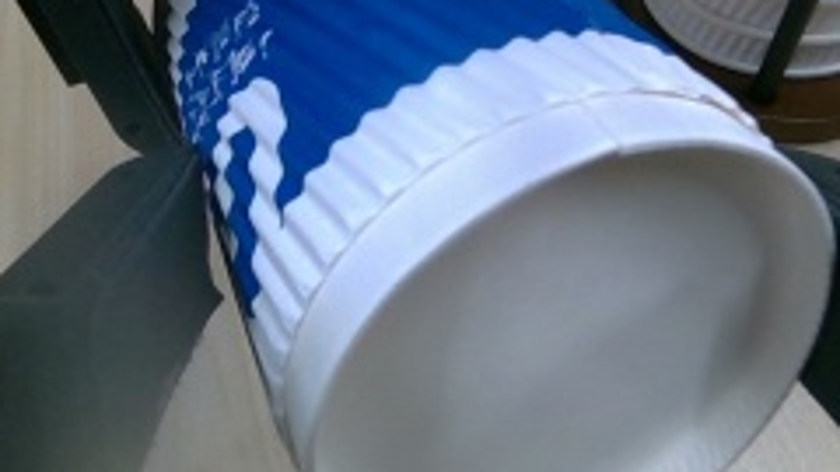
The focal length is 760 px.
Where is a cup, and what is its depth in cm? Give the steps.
Position in the image: (526, 229)
Edge pixels: (263, 378), (622, 19)
Span in the image = √((622 - 263)² + (378 - 19)²) = 508 px
Physical span ≈ 4.7 cm
Distance from the camera = focal length × physical span / span in the image = 760 × 4.7 / 508 = 7.0 cm
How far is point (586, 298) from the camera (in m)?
0.072
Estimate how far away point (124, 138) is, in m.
0.128
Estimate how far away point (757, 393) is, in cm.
8.3
